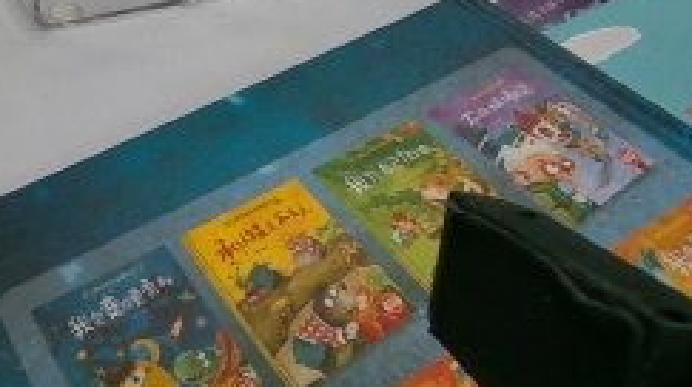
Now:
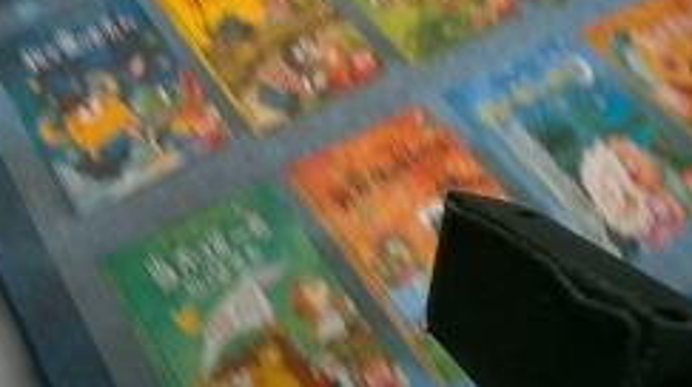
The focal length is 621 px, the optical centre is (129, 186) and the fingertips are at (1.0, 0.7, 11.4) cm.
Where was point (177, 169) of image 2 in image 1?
out of view
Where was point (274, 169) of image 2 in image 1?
out of view
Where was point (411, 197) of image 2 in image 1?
out of view
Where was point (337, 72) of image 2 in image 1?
[368, 320]
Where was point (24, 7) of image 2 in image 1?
[69, 270]
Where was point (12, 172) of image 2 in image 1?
out of view
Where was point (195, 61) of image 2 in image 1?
[231, 318]
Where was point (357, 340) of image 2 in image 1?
out of view
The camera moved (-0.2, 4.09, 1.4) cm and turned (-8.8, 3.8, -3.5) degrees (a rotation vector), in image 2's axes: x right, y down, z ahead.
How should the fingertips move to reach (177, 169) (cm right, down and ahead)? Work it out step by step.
In image 1: out of view, so can't triangulate
Estimated depth ~ 13.6 cm
Right of the camera = (x - centre x) * depth / focal length = (177 - 129) * 13.6 / 621 = 1.1 cm
Down from the camera = (y - centre y) * depth / focal length = (169 - 186) * 13.6 / 621 = -0.4 cm
From the fingertips = (right, down, depth) - fingertips = (1.1, -0.4, 13.6) - (1.0, 0.7, 11.4) = (0.1, -1.1, 2.2) cm
Between the fingers? no
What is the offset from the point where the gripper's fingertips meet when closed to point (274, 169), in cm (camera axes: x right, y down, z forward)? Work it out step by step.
In image 1: out of view, so can't triangulate
Estimated depth ~ 13.7 cm
Right of the camera = (x - centre x) * depth / focal length = (274 - 129) * 13.7 / 621 = 3.2 cm
Down from the camera = (y - centre y) * depth / focal length = (169 - 186) * 13.7 / 621 = -0.4 cm
From the fingertips = (right, down, depth) - fingertips = (3.2, -0.4, 13.7) - (1.0, 0.7, 11.4) = (2.2, -1.1, 2.3) cm
Between the fingers? no
